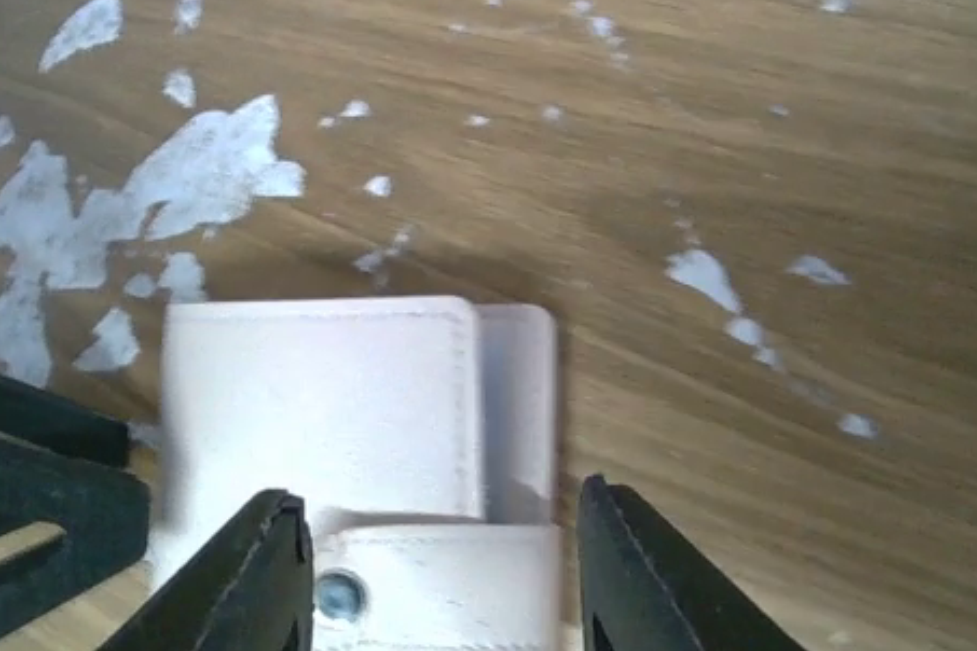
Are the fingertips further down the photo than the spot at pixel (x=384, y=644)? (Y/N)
N
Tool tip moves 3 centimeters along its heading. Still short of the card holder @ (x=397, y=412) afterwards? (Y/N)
Y
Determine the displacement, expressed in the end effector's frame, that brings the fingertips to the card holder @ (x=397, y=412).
0.8 centimeters left, then 2.0 centimeters down, then 4.9 centimeters forward
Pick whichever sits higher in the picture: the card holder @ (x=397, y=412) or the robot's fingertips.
the card holder @ (x=397, y=412)
